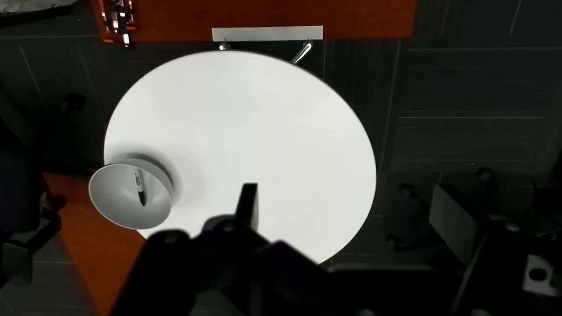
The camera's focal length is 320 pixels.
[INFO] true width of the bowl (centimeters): 19
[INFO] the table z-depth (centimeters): 65
